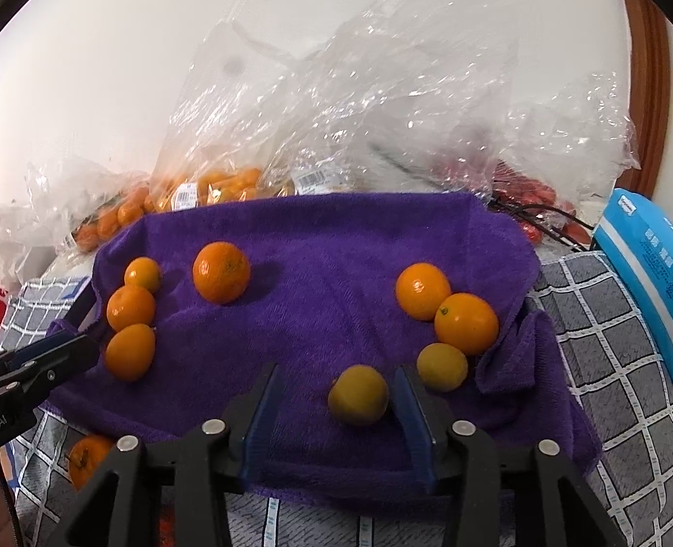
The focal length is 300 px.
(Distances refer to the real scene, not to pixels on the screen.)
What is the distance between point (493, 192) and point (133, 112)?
0.49 m

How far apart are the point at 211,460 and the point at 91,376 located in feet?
0.59

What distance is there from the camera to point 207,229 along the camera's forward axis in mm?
256

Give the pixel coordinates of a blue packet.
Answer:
(657, 276)

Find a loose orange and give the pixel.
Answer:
[87,460]

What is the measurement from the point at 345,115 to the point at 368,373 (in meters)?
0.21

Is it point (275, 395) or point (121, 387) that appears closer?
point (275, 395)

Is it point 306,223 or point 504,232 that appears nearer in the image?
point 504,232

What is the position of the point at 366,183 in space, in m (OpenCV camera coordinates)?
(0.025, -0.076, 0.243)

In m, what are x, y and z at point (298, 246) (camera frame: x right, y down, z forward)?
(-0.031, -0.022, 0.240)

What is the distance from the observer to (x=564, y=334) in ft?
0.49

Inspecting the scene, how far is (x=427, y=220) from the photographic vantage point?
22.3 cm

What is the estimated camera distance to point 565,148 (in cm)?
23.9

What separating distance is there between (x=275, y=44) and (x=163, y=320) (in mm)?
330

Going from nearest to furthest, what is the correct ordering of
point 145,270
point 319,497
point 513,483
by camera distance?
1. point 513,483
2. point 319,497
3. point 145,270

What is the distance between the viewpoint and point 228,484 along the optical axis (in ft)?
0.19

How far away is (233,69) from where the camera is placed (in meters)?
0.25

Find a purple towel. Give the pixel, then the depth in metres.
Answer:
(323, 266), 0.216 metres

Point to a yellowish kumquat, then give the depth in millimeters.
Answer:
(358, 395), 119 millimeters

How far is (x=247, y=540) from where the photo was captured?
0.09 m

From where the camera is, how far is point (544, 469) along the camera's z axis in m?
0.05
